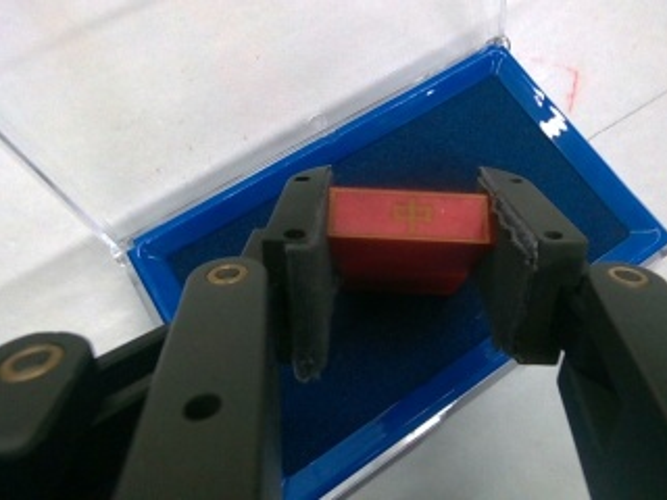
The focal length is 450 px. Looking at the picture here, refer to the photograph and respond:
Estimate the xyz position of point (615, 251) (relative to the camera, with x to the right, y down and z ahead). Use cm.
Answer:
(8.1, 0.0, 12.2)

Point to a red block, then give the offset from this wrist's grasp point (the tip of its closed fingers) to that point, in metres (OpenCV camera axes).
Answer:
(405, 236), offset (0.001, 0.002, -0.011)

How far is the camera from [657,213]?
14.0 centimetres

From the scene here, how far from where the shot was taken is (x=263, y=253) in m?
0.083

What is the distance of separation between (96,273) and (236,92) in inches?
2.97

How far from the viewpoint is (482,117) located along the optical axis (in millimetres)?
138

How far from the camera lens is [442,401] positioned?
11.3 centimetres

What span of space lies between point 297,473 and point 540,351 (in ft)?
0.212

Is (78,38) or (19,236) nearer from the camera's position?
(19,236)

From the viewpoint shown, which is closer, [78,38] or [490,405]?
[490,405]

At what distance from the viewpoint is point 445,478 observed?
4.74 inches

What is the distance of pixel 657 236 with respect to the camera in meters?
0.121

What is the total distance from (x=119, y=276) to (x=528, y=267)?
0.390ft

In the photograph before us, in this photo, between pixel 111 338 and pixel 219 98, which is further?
pixel 219 98

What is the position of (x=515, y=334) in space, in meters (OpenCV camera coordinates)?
(0.036, 0.016, 0.085)

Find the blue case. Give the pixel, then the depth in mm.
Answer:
(597, 196), 127 mm

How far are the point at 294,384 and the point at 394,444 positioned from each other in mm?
29

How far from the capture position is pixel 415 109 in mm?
139

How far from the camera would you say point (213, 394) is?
0.056 meters
